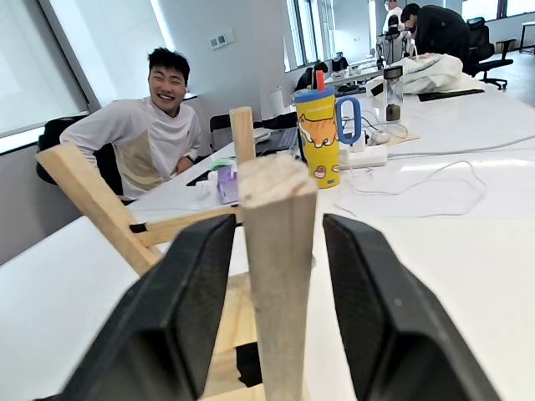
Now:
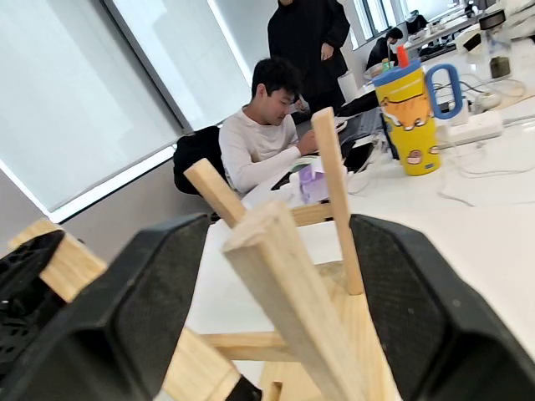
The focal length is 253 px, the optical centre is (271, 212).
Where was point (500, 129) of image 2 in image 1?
[385, 160]
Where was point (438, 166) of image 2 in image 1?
[337, 183]
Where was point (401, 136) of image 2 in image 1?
[312, 152]
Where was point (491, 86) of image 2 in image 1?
[384, 126]
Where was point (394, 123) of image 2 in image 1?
[307, 138]
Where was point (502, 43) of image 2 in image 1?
[397, 95]
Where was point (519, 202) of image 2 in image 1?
[390, 217]
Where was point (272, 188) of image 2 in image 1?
[188, 184]
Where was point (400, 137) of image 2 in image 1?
[311, 152]
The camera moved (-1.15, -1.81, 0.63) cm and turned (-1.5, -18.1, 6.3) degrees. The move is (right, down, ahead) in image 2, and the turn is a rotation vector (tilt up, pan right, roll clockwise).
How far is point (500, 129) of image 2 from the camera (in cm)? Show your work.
Match in image 1: (385, 160)
Lens distortion: small
With the camera's turn undone = (385, 160) rotated by (1.5, 18.1, -6.3) degrees = (494, 120)
Disparity in y = 120 - 129 = -9 px, too small to triangulate
Depth by eye: about 49.8 cm
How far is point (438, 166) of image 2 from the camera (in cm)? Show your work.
Match in image 1: (337, 183)
Lens distortion: small
With the camera's turn undone = (337, 183) rotated by (1.5, 18.1, -6.3) degrees = (429, 158)
Disparity in x = 429 - 438 = -9 px, too small to triangulate
Depth by eye: about 51.2 cm
